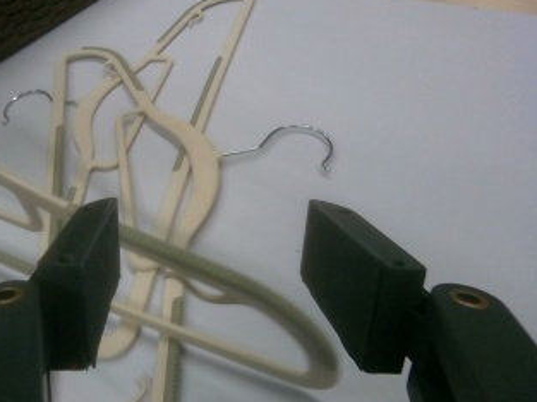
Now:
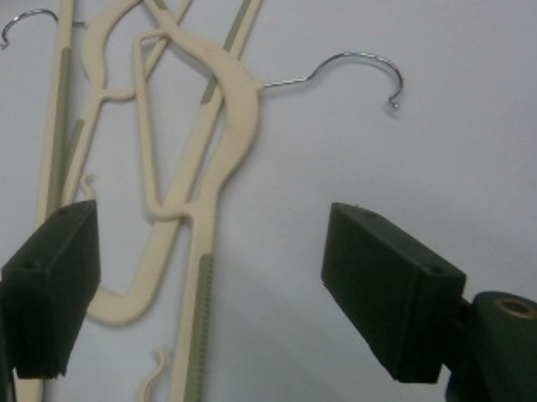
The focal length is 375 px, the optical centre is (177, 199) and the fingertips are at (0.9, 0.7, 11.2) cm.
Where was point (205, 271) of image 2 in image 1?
[177, 311]
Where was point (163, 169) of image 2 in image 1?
[143, 227]
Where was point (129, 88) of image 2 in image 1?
[113, 158]
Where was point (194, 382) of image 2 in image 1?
out of view
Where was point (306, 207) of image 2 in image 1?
[258, 254]
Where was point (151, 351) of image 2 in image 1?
[135, 378]
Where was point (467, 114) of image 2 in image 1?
[383, 173]
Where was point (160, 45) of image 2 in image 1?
[138, 121]
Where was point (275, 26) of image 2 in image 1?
[232, 103]
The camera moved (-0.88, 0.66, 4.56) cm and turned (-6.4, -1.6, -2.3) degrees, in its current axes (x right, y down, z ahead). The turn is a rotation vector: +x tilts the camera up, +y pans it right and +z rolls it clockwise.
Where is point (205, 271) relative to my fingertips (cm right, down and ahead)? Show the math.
Match in image 1: (177, 311)
Lens distortion: small
Corrected for the turn = (177, 311) rotated by (6.4, 1.6, 2.3) degrees = (184, 267)
Disparity in x = 184 - 205 = -21 px
Pixels from centre = 184 - 177 = 7 px
Depth = (focal length · move right - pixels from centre · move ahead) / disparity = (375 · (-0.88) - 7 · 4.56) / (-21) = (-330 - 31.92) / (-21) = -361.92 / (-21) = 17.2 cm
Right of the camera = (x - centre x) · depth / focal length = (205 - 177) · 17.2 / 375 = 1.3 cm
Down from the camera = (y - centre y) · depth / focal length = (271 - 199) · 17.2 / 375 = 3.3 cm
From the fingertips = (right, down, depth) - fingertips = (1.3, 3.3, 17.2) - (0.9, 0.7, 11.2) = (0.4, 2.6, 6.0) cm
Between the fingers? no
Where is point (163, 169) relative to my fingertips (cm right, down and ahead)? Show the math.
Match in image 1: (143, 227)
Lens distortion: small
Corrected for the turn = (143, 227) rotated by (6.4, 1.6, 2.3) degrees = (153, 184)
Disparity in y = 184 - 169 = 15 px
Pixels from centre = 184 - 199 = -15 px
Depth = (focal length · move down - pixels from centre · move ahead) / disparity = (375 · 0.66 - (-15) · 4.56) / 15 = (247.5 - (-68.4)) / 15 = 315.9 / 15 = 21.1 cm
Right of the camera = (x - centre x) · depth / focal length = (163 - 177) · 21.1 / 375 = -0.8 cm
Down from the camera = (y - centre y) · depth / focal length = (169 - 199) · 21.1 / 375 = -1.7 cm
From the fingertips = (right, down, depth) - fingertips = (-0.8, -1.7, 21.1) - (0.9, 0.7, 11.2) = (-1.7, -2.4, 9.9) cm
Between the fingers? no
